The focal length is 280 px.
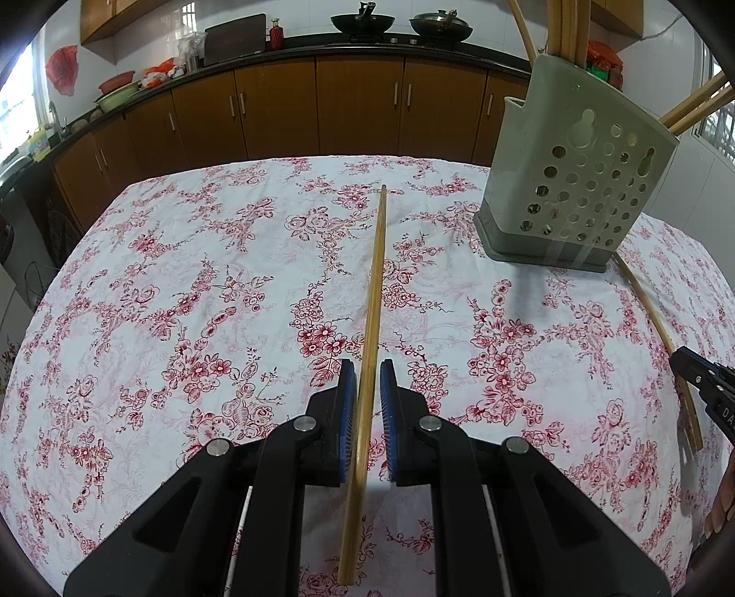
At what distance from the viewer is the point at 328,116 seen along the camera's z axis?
42.76 inches

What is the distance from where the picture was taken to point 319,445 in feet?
0.23

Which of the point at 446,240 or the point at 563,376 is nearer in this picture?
the point at 563,376

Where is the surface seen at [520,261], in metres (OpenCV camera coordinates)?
(0.112, -0.027, 0.183)

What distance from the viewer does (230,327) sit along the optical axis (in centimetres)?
14.4

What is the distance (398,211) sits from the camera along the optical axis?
21.6 centimetres

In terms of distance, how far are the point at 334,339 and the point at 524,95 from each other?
1465 mm

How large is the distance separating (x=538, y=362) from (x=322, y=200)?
19.7cm

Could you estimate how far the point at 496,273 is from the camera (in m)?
0.18

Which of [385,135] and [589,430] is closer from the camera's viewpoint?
[589,430]

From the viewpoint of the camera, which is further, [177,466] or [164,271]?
[164,271]

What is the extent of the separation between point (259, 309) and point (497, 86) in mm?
1402

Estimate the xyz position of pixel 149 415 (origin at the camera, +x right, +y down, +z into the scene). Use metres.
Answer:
(-0.113, 0.061, 0.106)

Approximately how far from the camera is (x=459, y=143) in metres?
1.17

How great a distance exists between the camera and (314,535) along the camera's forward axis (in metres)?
0.08

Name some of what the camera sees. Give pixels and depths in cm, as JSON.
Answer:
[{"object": "grey-green perforated utensil holder", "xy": [574, 174], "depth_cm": 12.5}, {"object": "long bamboo chopstick", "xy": [376, 258], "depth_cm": 17.2}]

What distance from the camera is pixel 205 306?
152mm

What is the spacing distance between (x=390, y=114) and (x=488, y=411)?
1303mm
